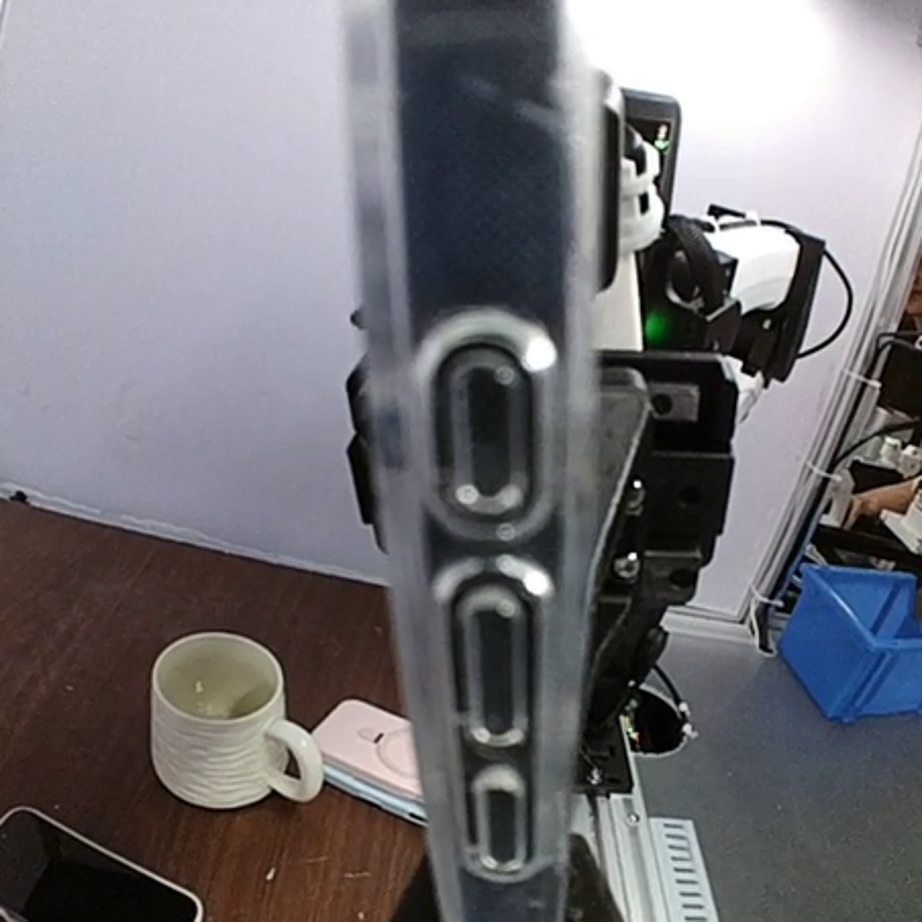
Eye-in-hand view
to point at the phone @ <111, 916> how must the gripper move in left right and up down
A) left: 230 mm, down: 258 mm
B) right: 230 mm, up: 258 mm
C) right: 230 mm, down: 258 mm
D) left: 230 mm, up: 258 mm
A) left: 230 mm, down: 258 mm
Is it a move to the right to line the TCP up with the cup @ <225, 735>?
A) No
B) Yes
A) No
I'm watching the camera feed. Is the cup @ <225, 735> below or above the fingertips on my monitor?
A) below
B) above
B) above
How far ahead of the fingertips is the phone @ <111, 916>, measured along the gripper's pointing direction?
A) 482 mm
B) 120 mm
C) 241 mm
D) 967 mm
B) 120 mm
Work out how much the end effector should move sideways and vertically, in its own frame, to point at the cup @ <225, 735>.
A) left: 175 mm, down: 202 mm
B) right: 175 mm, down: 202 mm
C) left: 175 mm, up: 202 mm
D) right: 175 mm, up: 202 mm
A) left: 175 mm, down: 202 mm
